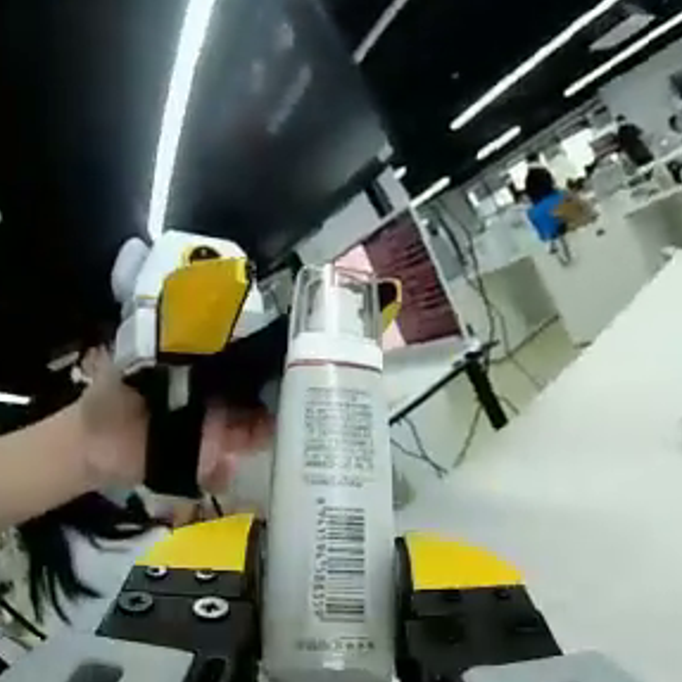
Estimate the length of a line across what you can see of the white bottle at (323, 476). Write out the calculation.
Real size: about 2.8 cm
Opposite edges: (272, 475), (391, 478)
Size in pixels = sqrt((391 - 272)^2 + (478 - 475)^2) = 119 px
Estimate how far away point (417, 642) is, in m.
0.065
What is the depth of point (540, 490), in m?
0.500
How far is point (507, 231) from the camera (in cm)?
342.1
